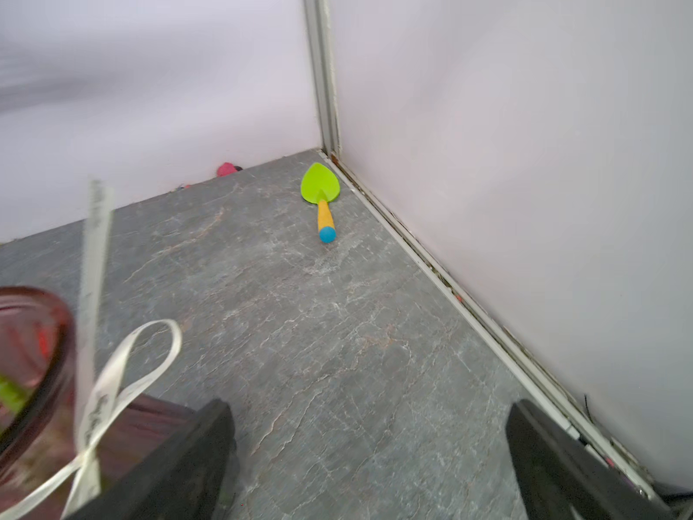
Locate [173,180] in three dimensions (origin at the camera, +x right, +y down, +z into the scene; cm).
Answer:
(-32.7, -14.2, 57.8)

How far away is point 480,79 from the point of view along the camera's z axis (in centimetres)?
29.0

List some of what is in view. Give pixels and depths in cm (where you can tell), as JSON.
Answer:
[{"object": "green trowel", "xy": [322, 190], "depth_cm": 54.7}, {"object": "maroon vase", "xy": [8, 346]}]

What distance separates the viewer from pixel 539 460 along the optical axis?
0.253 ft

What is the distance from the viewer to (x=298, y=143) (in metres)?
0.646

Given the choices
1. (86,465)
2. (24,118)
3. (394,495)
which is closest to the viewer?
(86,465)

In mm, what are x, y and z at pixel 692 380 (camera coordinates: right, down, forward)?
(275, 90, 213)

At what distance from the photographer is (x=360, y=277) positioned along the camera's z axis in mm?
418

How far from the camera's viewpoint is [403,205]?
0.501 metres

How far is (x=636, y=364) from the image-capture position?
0.812 ft

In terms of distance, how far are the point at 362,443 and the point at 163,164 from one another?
0.549 meters

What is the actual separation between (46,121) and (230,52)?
283mm

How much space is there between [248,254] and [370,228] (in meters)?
0.197

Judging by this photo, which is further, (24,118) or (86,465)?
(24,118)

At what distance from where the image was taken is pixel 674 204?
0.620ft

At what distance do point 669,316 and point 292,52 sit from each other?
62.3 centimetres

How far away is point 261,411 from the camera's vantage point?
0.312 metres

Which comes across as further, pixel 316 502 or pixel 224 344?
pixel 224 344
